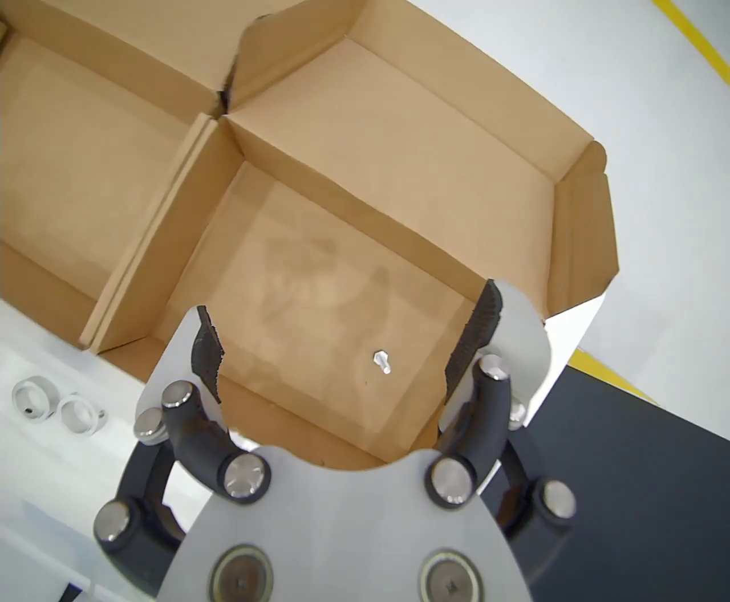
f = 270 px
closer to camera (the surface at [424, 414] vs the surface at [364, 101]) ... The surface at [364, 101]
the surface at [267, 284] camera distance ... 28 cm
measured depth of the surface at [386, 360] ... 29 cm
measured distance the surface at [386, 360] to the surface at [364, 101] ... 25 cm
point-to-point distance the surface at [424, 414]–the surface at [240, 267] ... 25 cm
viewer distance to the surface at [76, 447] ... 29 cm
